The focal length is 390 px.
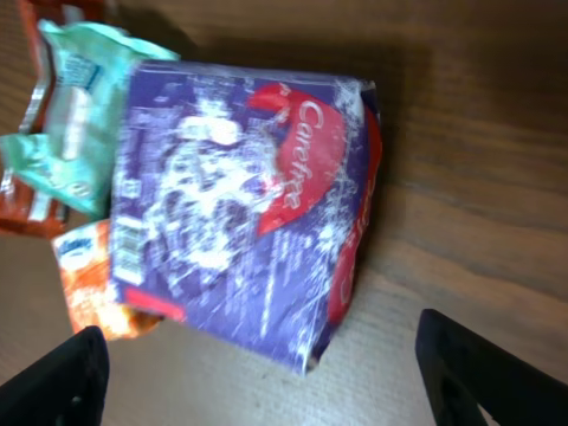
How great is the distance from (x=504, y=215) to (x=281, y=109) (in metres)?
0.11

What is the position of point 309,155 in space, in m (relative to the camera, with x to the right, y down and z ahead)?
(0.009, -0.022, 0.147)

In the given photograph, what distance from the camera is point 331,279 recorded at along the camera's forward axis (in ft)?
0.50

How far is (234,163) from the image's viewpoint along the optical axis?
0.15 metres

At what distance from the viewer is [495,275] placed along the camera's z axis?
0.594 ft

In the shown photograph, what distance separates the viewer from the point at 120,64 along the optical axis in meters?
0.21

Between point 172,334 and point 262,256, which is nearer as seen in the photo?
point 262,256

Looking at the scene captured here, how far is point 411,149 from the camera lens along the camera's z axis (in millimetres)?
189

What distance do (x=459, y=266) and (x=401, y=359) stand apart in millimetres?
54

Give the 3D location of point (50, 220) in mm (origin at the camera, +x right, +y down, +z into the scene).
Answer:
(-169, 6, 263)

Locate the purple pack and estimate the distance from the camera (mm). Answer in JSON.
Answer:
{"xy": [232, 201], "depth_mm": 153}

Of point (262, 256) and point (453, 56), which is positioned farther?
point (453, 56)

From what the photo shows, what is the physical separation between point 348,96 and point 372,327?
0.12 meters

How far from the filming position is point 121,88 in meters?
0.21

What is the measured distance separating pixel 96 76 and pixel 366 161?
15.8 centimetres

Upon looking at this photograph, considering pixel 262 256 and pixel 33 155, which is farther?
pixel 33 155

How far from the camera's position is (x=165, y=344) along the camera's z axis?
24.8 cm

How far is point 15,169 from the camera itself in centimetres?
22.3
